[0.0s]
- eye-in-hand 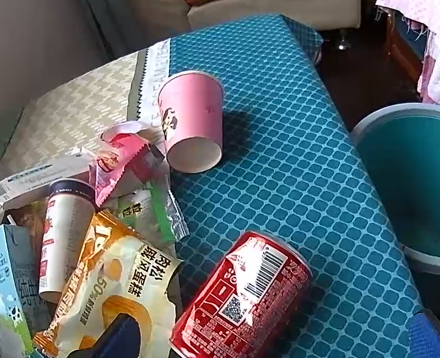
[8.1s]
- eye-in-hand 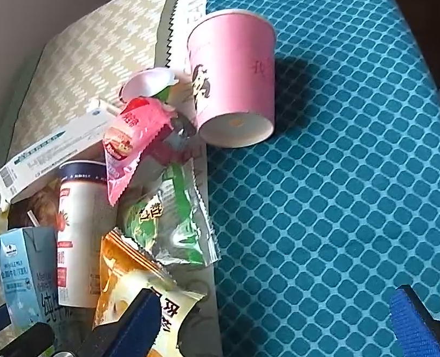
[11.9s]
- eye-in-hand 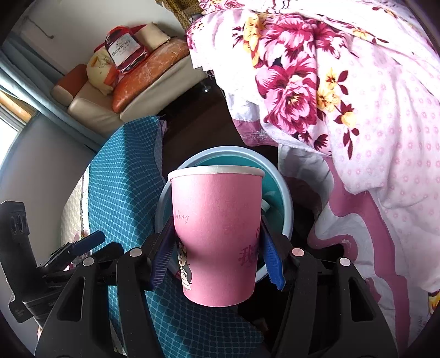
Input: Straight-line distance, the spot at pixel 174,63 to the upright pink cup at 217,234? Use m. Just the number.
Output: 1.072
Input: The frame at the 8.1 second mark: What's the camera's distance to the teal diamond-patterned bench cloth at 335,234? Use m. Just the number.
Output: 0.197
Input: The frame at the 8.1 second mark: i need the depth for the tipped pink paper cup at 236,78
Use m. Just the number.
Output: 0.210
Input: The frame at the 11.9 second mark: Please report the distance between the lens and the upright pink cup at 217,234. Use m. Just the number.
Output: 0.085
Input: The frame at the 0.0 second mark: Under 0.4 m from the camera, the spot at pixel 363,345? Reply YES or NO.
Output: YES
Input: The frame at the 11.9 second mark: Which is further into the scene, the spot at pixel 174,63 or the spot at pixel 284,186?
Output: spot at pixel 174,63
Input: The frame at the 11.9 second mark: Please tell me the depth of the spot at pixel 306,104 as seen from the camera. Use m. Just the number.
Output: 0.164
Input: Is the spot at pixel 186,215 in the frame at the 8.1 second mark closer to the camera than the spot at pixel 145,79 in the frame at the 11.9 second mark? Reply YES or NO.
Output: YES
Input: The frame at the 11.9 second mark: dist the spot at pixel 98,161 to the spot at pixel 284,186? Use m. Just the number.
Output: 0.503
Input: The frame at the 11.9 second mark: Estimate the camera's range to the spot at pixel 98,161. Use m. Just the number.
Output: 0.424
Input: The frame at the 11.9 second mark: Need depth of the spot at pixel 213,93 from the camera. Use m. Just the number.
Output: 1.150
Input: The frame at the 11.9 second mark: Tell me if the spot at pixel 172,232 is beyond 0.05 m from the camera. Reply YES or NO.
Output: YES
